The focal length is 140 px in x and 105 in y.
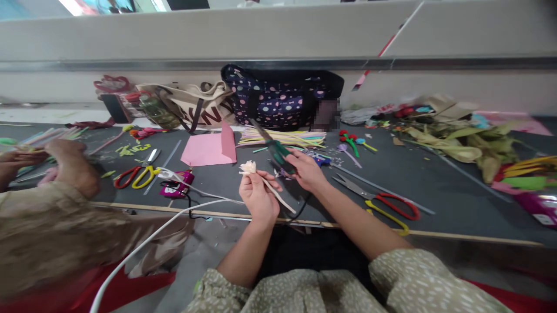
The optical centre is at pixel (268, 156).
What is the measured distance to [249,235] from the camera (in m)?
0.25

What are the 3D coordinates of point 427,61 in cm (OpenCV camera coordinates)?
(49.6, -39.3, 42.8)

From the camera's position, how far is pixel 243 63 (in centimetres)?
48.7

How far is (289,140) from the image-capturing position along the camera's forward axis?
0.51 m

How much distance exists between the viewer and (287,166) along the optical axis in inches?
11.06

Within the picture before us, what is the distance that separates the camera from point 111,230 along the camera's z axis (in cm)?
53.6

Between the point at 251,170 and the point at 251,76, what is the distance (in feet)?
1.33

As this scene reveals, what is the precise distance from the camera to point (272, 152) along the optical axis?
29.4cm

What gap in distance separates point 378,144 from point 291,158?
1.424 feet

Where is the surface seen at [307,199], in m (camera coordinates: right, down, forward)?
(0.117, 0.164, 0.397)

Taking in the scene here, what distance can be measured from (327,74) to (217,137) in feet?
1.55

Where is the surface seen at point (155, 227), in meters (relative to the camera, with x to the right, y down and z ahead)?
(-0.504, 0.421, 0.619)

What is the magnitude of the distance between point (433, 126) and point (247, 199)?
2.526 ft

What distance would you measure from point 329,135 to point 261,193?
0.46 meters

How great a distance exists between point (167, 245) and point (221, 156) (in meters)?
0.71

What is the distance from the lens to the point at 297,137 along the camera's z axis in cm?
50.8

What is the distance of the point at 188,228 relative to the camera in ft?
2.48

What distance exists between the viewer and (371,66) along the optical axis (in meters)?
0.43
